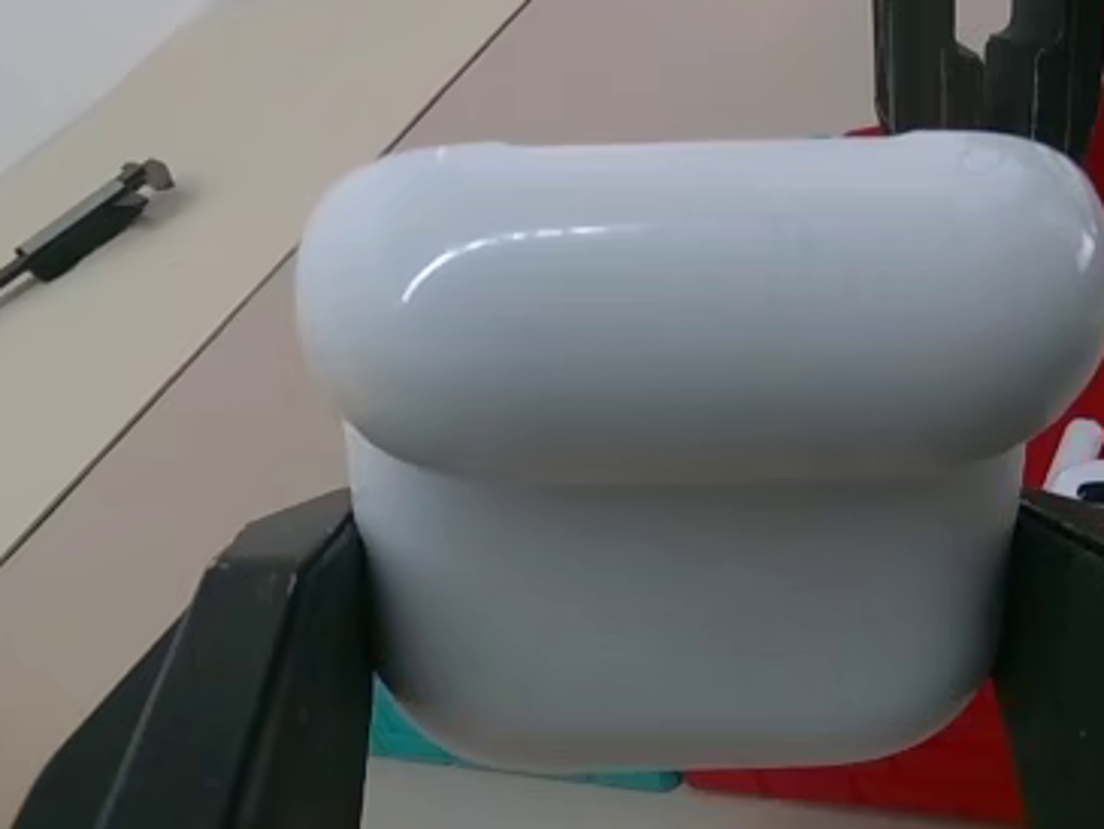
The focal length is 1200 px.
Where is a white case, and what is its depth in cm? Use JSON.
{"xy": [697, 428], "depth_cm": 7.5}
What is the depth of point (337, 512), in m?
0.092
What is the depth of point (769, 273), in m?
0.073
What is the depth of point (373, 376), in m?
0.075
